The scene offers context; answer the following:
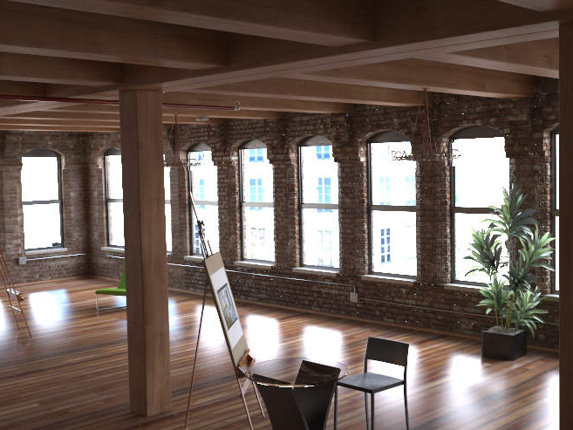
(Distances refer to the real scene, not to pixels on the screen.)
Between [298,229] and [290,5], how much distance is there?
8422mm

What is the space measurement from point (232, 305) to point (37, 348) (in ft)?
14.4

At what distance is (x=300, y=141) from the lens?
12559 mm

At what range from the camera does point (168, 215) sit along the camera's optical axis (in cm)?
1529

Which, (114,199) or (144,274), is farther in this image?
(114,199)

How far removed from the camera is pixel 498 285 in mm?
9604

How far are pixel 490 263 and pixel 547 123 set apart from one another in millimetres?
1849

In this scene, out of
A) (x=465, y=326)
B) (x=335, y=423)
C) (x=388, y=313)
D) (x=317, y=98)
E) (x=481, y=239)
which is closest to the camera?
(x=335, y=423)

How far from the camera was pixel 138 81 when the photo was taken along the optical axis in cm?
689

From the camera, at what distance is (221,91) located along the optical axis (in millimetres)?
7880

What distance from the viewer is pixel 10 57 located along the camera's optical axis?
6302 mm

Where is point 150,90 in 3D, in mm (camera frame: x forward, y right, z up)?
(7250, -1273, 1168)

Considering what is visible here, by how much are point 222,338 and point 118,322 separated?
2188 millimetres

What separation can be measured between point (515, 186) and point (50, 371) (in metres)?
5.87

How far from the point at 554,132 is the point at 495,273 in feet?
6.17

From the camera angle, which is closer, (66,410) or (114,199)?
(66,410)

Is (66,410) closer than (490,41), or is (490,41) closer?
(490,41)

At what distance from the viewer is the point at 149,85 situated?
6874 mm

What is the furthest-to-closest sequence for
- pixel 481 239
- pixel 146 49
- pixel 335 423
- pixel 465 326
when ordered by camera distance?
pixel 465 326
pixel 481 239
pixel 335 423
pixel 146 49

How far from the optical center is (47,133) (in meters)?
16.4

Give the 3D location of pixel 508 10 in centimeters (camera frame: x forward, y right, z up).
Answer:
(428, 124, 114)

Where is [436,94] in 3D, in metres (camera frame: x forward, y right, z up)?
(10.41, 2.03, 1.63)

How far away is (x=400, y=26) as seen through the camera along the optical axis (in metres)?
4.81
